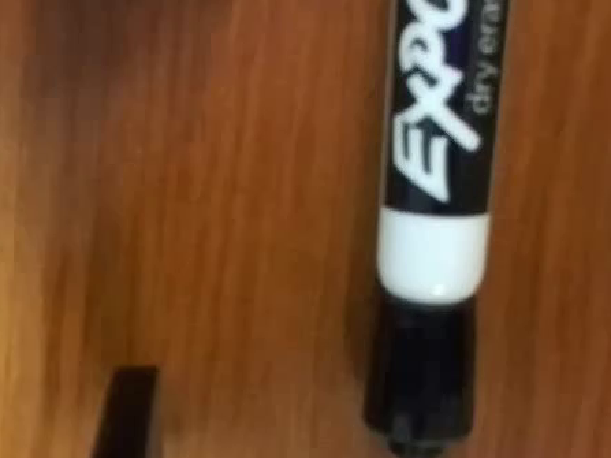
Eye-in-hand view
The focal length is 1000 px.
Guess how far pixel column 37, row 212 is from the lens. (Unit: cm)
15.3 cm

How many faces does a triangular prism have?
A triangular prism has five faces.

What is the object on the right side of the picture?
A dry erase marker

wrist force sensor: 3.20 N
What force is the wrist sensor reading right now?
3.20 N

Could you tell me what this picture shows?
It shows a black and white Expo dry erase marker on a brown wood-grain surface, with a dark object poking in at the lower left edge.

